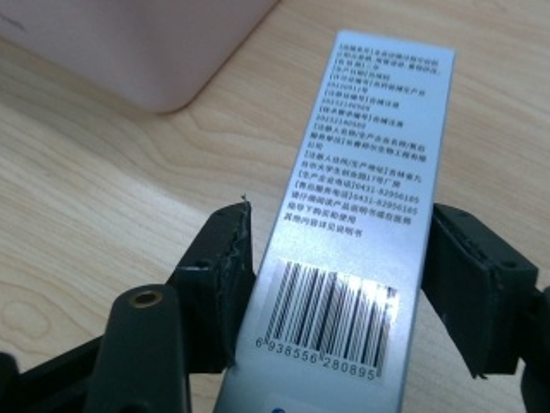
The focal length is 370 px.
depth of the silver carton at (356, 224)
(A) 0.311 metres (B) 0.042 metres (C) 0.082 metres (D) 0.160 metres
C
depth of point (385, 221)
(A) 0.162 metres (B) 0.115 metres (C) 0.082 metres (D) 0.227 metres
C
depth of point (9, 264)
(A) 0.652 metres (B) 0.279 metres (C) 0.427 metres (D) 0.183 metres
D
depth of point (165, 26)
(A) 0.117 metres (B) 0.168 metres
B
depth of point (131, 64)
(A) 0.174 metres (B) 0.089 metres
A
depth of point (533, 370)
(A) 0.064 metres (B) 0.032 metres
A
